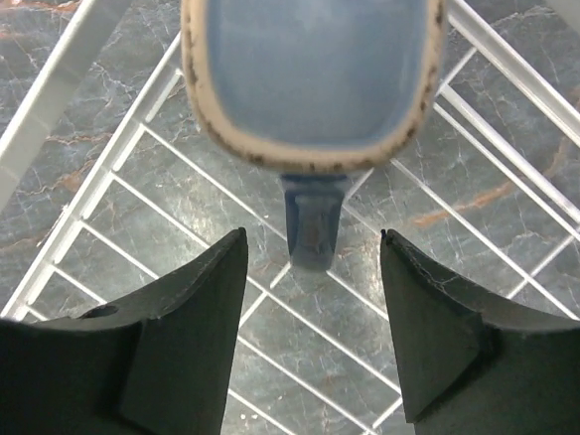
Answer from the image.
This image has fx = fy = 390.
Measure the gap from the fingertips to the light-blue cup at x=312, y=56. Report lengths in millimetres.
Something like 96 millimetres.
